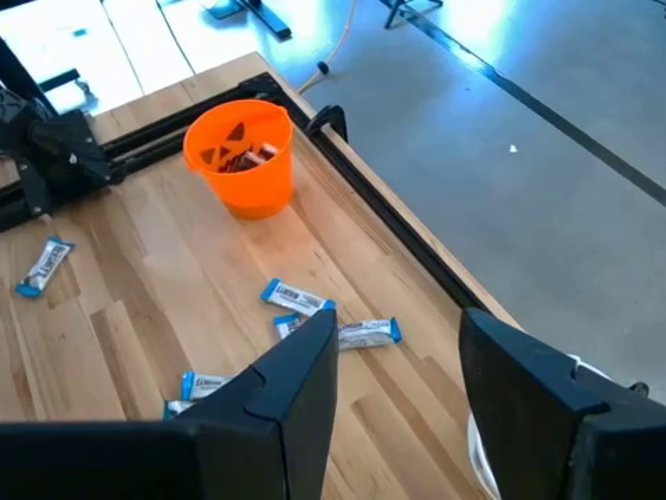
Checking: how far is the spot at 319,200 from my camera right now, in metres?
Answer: 0.69
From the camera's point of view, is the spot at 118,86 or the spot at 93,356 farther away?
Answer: spot at 118,86
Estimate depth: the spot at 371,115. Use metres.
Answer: 2.08
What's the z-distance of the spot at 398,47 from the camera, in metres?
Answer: 2.37
